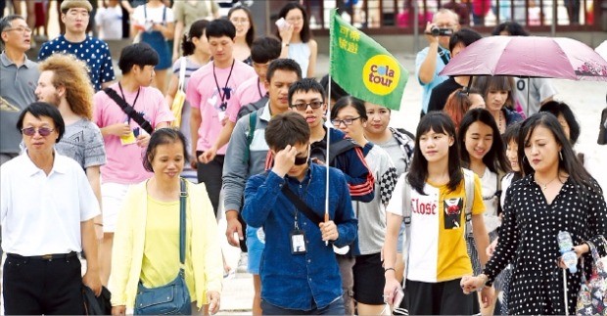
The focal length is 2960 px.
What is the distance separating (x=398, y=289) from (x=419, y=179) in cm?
68

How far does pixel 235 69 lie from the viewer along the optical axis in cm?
2225

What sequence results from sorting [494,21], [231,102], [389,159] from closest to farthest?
[389,159]
[231,102]
[494,21]

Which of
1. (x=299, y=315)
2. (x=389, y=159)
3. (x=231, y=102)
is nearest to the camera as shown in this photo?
(x=299, y=315)

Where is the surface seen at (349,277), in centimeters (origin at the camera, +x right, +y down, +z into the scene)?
(25, 66, 1650)

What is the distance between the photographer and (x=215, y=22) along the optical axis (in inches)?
871

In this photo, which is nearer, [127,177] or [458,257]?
[458,257]

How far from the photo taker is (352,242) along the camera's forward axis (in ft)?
51.1

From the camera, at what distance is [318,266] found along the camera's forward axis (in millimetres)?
14940

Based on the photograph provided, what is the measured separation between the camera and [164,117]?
68.9 feet

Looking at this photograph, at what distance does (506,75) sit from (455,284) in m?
4.04

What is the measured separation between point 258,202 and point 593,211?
1.67 meters

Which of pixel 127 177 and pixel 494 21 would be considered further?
pixel 494 21

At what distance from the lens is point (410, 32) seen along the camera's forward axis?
143ft

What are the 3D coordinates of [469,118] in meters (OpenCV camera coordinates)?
(1.05, -0.25, 18.74)

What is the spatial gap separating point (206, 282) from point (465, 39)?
7.41m

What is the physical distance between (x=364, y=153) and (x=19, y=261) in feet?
8.34

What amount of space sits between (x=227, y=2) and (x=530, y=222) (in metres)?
21.8

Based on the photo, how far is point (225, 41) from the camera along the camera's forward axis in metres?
22.1

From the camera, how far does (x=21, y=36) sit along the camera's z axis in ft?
74.4

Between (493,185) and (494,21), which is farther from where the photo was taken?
(494,21)

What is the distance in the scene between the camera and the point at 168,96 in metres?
24.1

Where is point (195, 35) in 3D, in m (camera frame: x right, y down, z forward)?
(-0.88, -0.99, 24.02)
